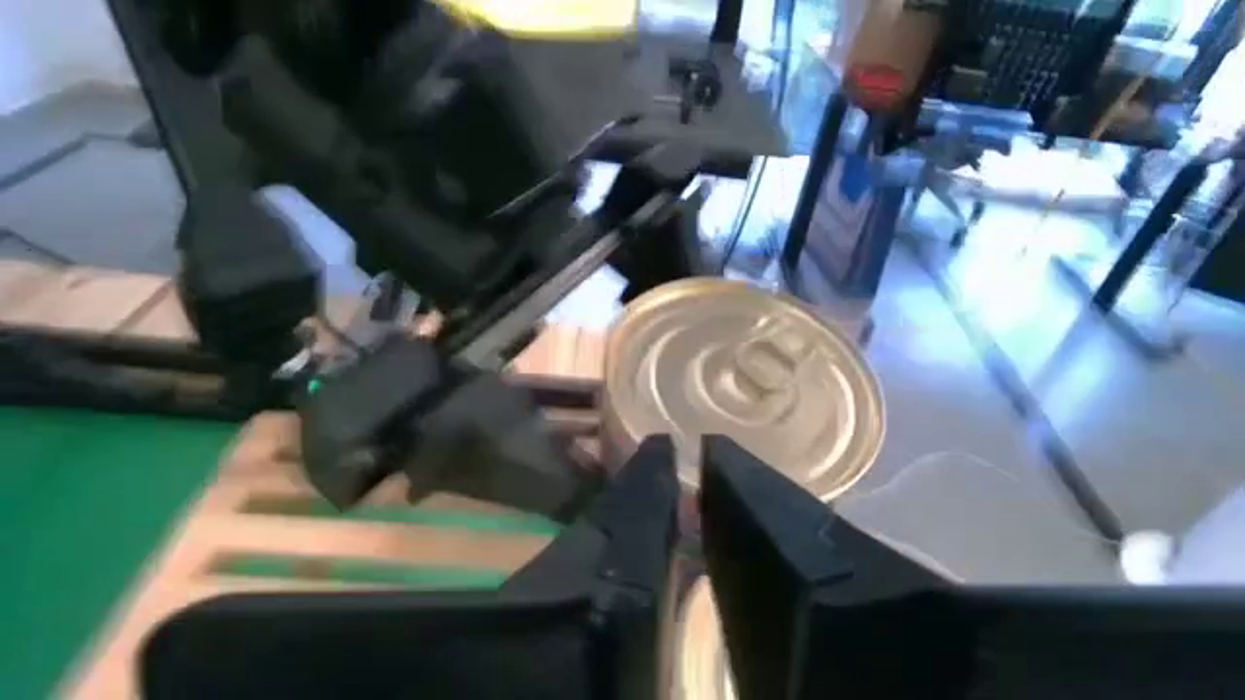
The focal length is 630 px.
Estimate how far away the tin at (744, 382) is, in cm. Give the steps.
Physical span ≈ 7.8 cm
Opposite edges: (605, 359), (885, 407)
Apparent span = √((885 - 605)² + (407 - 359)²) = 284 px
Distance from the camera = focal length · physical span / apparent span = 630 · 7.8 / 284 = 17.3 cm
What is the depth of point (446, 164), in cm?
17.7
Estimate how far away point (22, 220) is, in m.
2.210
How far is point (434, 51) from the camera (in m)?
0.170
